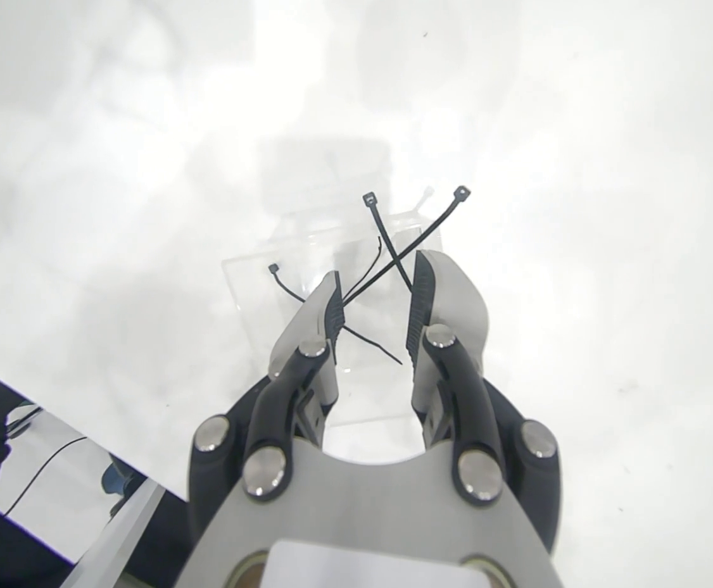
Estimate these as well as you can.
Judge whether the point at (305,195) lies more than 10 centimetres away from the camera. Yes
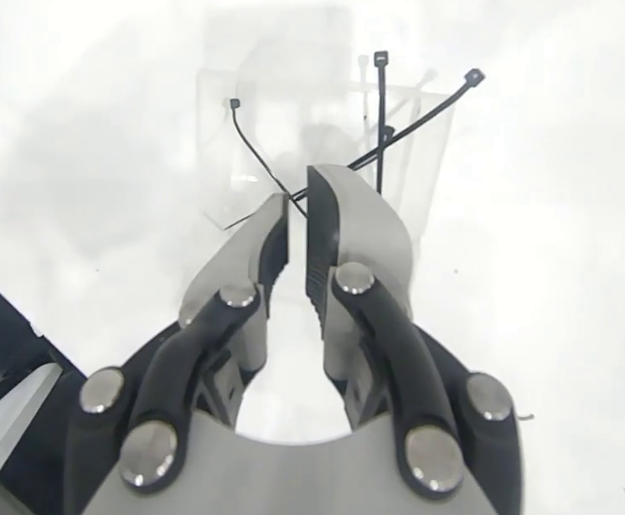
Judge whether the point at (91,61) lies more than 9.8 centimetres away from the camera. Yes
